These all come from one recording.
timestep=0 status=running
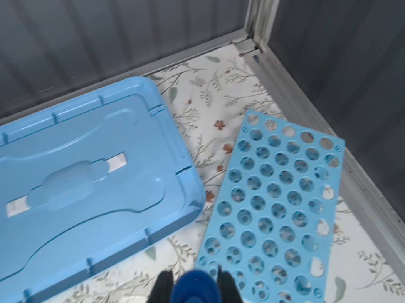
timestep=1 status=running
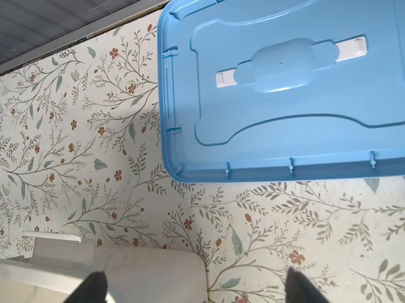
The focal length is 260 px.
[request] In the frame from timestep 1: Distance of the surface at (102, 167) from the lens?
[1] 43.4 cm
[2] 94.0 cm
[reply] 1
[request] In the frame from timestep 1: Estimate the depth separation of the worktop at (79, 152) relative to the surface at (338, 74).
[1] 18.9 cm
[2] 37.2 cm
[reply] 1
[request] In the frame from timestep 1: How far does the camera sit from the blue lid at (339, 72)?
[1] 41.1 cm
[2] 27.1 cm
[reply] 2
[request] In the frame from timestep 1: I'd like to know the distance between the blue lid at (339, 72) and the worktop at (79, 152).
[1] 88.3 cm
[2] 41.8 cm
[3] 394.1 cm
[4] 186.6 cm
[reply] 2
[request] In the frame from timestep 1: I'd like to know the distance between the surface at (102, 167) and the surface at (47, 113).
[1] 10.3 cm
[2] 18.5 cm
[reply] 2
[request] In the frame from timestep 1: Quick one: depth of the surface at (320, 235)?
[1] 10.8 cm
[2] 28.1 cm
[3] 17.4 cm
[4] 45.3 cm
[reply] 2
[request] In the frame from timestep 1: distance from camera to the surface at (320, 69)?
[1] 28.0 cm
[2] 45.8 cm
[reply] 1
